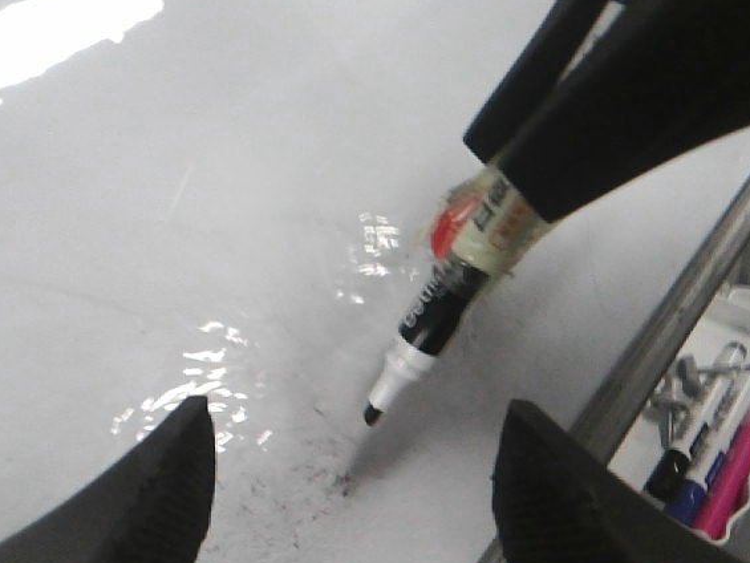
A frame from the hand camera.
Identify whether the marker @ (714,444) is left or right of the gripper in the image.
right
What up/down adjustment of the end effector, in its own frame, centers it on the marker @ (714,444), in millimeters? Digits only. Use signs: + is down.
196
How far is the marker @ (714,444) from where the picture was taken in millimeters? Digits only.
435
